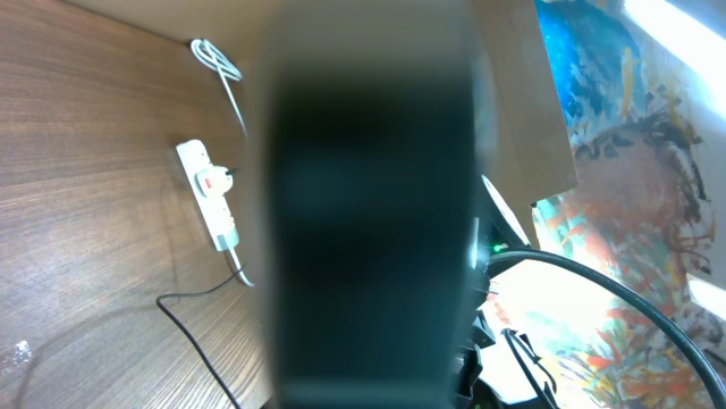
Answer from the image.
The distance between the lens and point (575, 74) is 2.42 metres.
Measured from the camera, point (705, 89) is 2.31 metres away.
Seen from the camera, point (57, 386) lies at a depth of 0.35 metres.
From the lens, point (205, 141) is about 0.73 metres away.
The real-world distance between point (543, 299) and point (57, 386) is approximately 2.88 metres.
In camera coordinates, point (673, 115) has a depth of 2.37 metres.
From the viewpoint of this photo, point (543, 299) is 2.68 metres away.
